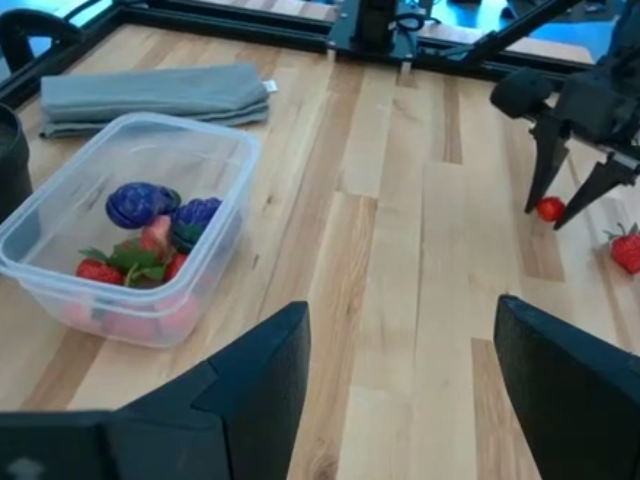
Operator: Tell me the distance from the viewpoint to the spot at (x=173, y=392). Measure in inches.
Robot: about 2.6 in
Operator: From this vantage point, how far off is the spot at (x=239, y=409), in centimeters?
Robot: about 6.4 cm
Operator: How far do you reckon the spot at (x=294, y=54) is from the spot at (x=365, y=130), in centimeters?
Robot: about 20.4 cm
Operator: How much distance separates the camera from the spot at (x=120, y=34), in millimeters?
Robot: about 681 mm
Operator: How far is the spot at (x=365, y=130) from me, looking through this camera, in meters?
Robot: about 0.553 m
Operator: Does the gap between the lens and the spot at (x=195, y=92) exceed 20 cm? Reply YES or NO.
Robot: YES
